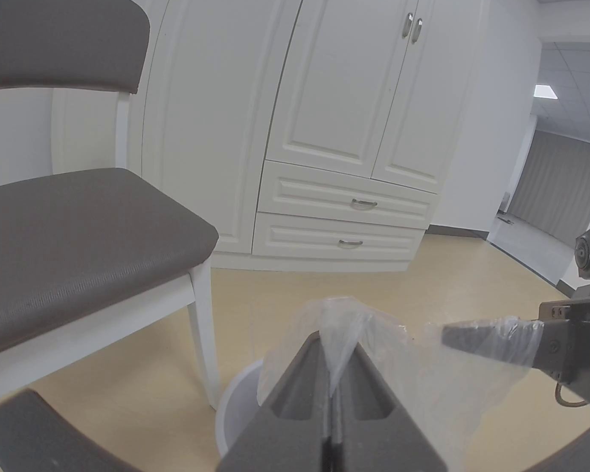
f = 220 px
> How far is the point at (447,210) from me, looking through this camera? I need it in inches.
~64.5 in
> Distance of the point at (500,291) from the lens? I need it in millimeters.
~1000 mm
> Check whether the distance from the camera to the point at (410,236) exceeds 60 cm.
yep
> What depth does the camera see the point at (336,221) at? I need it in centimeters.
~85.3 cm
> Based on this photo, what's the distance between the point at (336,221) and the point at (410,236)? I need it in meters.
~0.406 m
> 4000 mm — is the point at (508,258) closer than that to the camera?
yep
